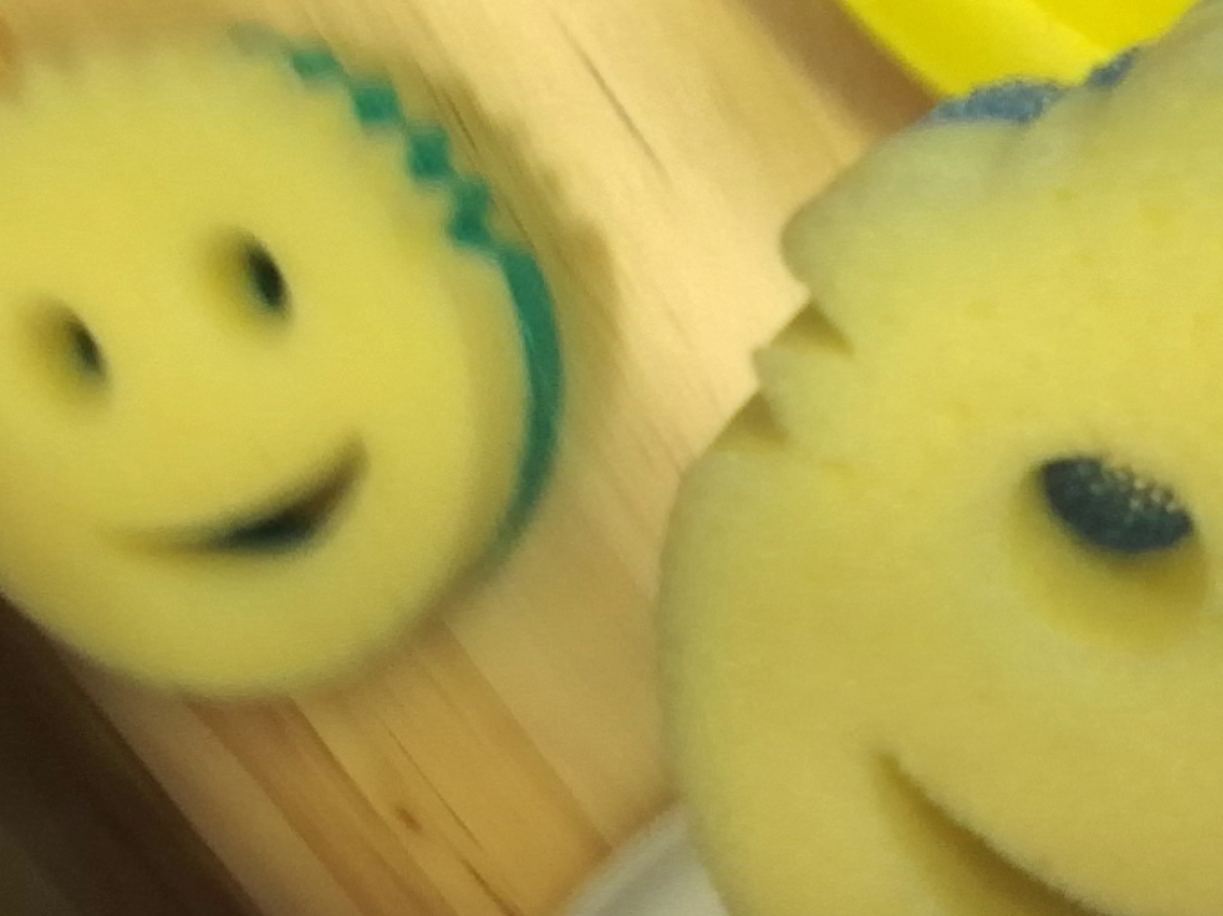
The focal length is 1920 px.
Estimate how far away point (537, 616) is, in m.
0.342
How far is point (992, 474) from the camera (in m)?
0.148
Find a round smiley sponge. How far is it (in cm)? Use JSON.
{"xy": [201, 315], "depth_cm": 29.2}
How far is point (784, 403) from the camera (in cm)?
15.0
